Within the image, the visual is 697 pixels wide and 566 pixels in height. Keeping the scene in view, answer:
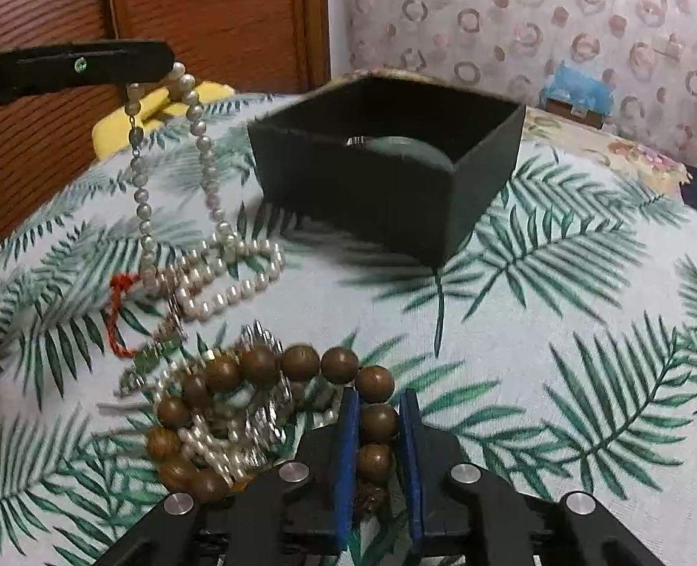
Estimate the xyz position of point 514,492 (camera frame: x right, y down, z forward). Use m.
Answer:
(0.035, 0.045, 0.065)

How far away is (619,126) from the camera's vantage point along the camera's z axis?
1468 millimetres

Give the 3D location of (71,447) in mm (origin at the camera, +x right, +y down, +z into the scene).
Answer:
(-131, 72, 125)

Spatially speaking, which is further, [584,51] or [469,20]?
[469,20]

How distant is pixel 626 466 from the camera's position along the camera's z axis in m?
0.101

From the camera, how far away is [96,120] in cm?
72.5

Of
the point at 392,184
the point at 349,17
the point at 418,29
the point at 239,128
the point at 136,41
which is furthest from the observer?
the point at 349,17

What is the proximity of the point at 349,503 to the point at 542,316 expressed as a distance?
12.9cm

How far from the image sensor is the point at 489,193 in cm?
20.5

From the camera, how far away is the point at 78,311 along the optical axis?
0.186m

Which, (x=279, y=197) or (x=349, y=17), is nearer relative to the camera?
(x=279, y=197)

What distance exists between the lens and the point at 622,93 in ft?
4.447

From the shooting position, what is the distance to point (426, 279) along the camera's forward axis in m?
0.179

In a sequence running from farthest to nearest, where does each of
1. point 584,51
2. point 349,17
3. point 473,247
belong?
point 349,17
point 584,51
point 473,247

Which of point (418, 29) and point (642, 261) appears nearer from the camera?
point (642, 261)

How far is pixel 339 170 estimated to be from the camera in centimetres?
18.0

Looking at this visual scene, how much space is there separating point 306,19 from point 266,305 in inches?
55.79

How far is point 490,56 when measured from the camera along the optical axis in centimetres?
166.2

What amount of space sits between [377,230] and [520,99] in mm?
2051

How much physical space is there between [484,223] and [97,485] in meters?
0.241

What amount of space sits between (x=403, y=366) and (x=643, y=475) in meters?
0.111

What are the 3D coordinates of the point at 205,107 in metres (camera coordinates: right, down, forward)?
(-0.192, -0.234, 0.434)

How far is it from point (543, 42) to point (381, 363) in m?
2.086
